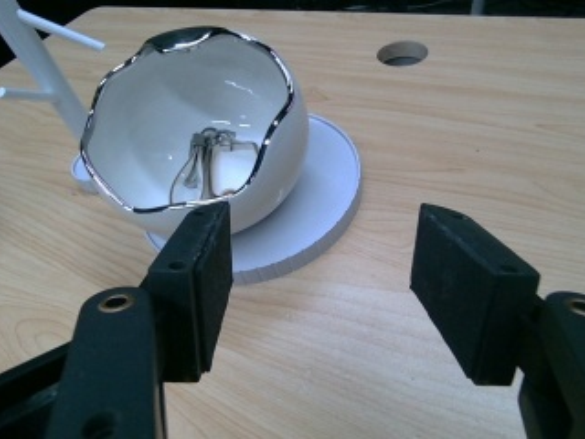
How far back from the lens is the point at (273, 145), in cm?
20.8 centimeters

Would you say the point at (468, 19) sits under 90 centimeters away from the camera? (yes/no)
Yes

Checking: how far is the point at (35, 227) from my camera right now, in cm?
32.8 centimeters

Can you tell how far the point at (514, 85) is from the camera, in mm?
336 millimeters

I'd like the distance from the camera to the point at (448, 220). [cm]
9.2 centimeters

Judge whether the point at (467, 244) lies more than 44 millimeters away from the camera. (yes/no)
Yes

